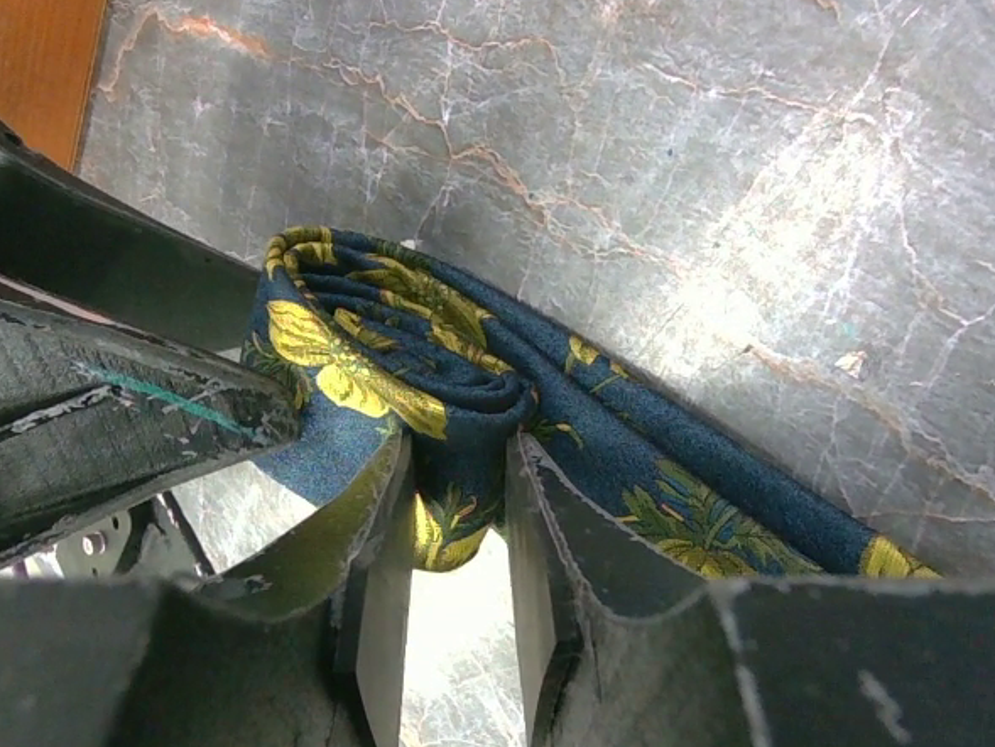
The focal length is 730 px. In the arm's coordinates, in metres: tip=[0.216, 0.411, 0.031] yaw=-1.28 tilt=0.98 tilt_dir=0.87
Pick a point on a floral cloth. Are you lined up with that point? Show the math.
Floral cloth: at (401, 347)
Spot straight below the gripper: (461, 447)
Gap right in the image: about -0.013 m
Gap up in the image: about 0.020 m
Image right, in the arm's axes = (cos(yaw), sin(yaw)) = (cos(-1.28), sin(-1.28)) = (0.287, -0.958)
Image up, in the arm's axes = (-sin(yaw), cos(yaw)) = (0.958, 0.287)
Move = gap right * image right + gap up * image up = -0.013 * (0.287, -0.958) + 0.020 * (0.958, 0.287) = (0.015, 0.018) m
Target = tip + move = (0.216, 0.411) + (0.015, 0.018) = (0.231, 0.429) m
Length of the move = sqrt(0.015^2 + 0.018^2) = 0.023 m
Lined up (within 0.02 m)? 0.023 >= 0.02, so no
